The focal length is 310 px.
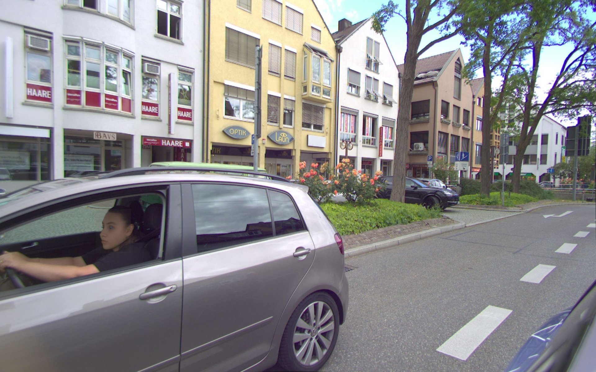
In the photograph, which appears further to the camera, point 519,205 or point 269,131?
point 269,131

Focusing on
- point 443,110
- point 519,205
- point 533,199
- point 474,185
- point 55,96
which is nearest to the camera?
point 55,96

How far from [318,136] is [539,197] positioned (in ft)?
50.7

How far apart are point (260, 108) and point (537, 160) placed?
65695mm

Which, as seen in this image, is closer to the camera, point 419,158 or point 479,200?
point 479,200

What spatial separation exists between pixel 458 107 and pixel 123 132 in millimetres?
35379

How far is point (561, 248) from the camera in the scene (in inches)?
268

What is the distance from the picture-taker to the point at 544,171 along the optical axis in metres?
53.7

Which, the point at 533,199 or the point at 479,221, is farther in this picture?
the point at 533,199

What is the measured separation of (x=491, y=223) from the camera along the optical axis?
1098 cm

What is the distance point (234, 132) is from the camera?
62.5 feet

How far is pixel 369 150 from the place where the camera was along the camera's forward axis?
2890 cm

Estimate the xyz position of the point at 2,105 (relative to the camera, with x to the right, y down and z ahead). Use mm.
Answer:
(-11584, -2944, 12244)

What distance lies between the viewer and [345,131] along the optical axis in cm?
2662

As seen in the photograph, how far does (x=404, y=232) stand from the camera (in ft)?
26.5

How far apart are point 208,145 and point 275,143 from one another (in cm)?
511

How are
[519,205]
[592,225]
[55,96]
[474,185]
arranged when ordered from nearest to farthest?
[592,225] → [55,96] → [519,205] → [474,185]

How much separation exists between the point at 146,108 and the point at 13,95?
5.12 m

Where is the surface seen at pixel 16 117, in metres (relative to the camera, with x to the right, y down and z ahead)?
(-11.27, -2.56, 12.51)

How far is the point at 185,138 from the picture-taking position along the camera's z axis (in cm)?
1766

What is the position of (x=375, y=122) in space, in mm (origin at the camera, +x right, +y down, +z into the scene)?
(7883, -5544, 29799)

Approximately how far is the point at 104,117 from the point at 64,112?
1.47 meters

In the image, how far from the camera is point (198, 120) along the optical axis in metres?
17.6
